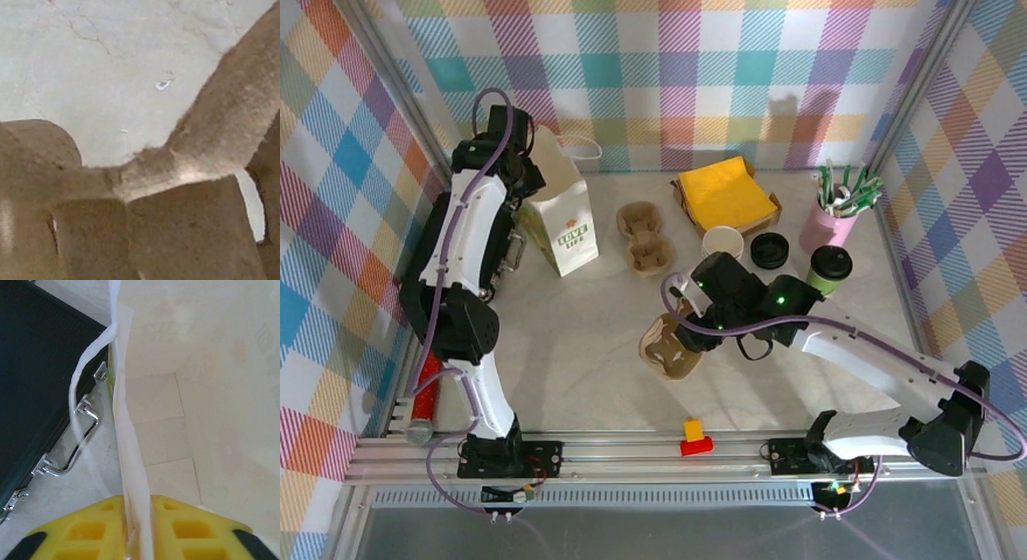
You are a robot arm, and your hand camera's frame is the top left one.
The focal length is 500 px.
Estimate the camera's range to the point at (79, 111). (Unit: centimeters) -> 30.2
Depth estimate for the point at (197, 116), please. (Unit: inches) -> 2.4
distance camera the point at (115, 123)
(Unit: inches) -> 11.7
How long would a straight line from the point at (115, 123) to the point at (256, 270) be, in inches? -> 9.1
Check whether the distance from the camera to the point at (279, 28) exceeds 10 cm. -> No
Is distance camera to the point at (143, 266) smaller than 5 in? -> Yes
